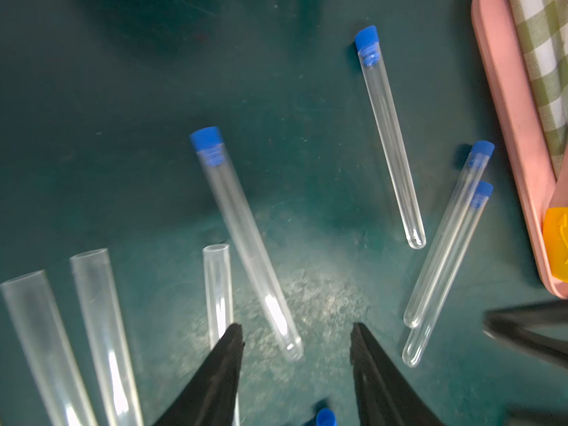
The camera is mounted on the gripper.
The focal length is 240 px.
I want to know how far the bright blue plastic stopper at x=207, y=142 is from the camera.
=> Roughly 0.152 metres
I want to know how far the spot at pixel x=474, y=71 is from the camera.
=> Roughly 0.190 metres
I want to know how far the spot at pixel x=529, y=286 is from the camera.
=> Roughly 0.227 metres
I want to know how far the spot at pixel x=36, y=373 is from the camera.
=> Roughly 0.143 metres
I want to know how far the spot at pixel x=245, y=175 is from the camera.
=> Roughly 0.159 metres
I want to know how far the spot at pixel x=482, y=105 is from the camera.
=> Roughly 0.194 metres
